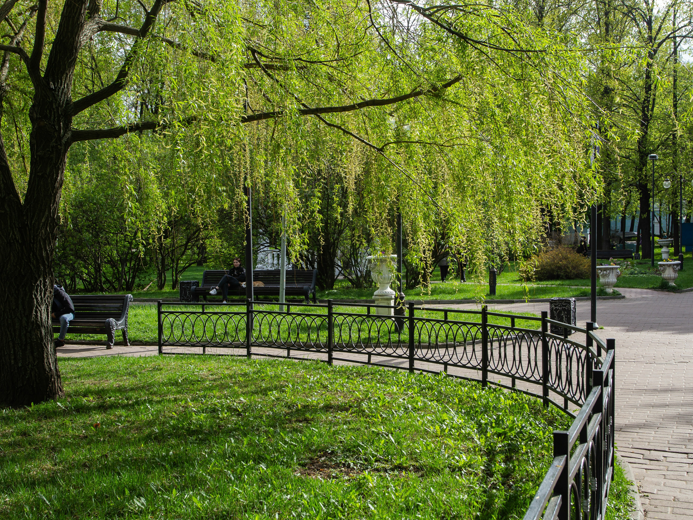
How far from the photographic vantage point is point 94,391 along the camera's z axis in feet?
24.5

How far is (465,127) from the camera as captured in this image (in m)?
6.45

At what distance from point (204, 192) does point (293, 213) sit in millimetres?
1261

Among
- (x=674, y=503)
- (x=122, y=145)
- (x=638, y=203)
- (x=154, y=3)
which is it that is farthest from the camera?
(x=638, y=203)

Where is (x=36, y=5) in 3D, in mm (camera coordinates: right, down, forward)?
(-4601, -3780, 8812)

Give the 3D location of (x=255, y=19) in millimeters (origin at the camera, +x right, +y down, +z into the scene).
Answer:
(-1073, -2837, 6935)

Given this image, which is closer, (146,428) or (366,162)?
(146,428)

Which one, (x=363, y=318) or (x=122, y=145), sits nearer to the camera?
(x=122, y=145)

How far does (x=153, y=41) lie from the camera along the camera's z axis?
5.22 metres

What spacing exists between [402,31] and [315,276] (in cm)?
1240

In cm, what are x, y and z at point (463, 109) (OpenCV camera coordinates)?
(133, -170, 657)

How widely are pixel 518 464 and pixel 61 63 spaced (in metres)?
6.33

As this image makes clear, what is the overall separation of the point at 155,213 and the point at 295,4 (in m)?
2.99

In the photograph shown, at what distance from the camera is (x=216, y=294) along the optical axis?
18.8 metres

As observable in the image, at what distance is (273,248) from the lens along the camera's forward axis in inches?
852

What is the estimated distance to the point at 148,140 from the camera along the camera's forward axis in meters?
8.34

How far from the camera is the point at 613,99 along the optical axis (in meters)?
25.8

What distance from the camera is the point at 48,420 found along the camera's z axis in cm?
619

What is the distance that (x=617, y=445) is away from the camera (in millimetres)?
5381

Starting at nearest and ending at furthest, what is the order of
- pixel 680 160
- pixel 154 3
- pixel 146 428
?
pixel 146 428 < pixel 154 3 < pixel 680 160

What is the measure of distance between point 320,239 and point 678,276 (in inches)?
652

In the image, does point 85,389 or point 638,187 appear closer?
point 85,389

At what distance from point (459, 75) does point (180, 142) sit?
3.17m
